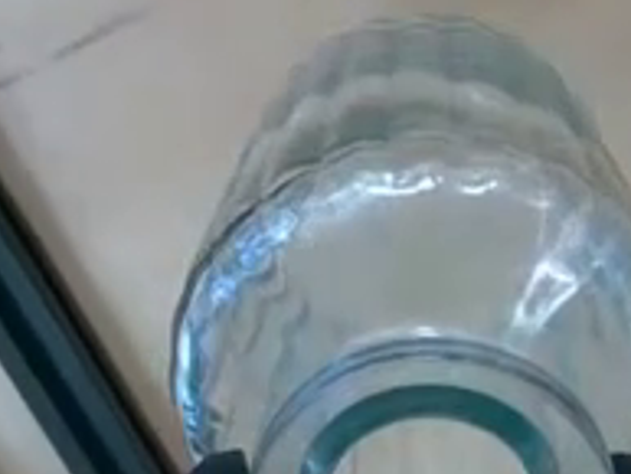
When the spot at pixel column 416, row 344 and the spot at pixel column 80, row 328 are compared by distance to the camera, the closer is the spot at pixel column 416, row 344.
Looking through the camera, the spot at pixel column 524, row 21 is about 27.8 cm away.
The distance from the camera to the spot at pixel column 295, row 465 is 10.3 cm.
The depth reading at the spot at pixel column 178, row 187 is 28.9 cm.
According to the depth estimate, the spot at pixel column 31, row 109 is 28.5 cm from the camera.
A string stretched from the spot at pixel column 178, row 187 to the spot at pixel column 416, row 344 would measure 19.4 cm.
